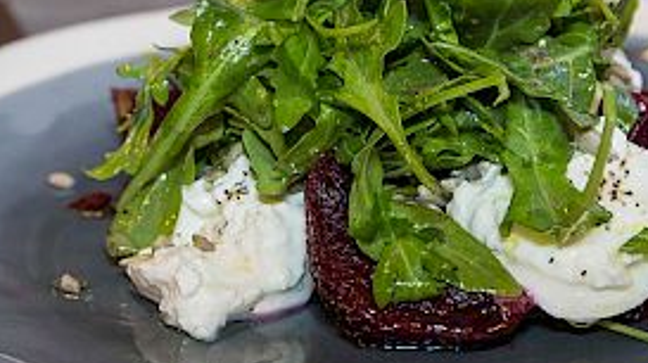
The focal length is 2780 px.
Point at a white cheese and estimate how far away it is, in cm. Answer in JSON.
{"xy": [596, 250], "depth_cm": 51.3}
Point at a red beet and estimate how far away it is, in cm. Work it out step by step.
Pixel: (359, 297)
Edges: (307, 224), (478, 345)
Size in pixels = √((478 - 307)² + (345 - 224)²) = 209 px
Actual size ≈ 3.9 cm
Depth = focal length · actual size / size in pixels = 2780 · 3.9 / 209 = 51.9 cm
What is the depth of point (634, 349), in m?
0.506
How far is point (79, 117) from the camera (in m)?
0.623
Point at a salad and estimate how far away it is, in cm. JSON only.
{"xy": [430, 129], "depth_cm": 53.2}
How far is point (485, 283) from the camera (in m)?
0.511
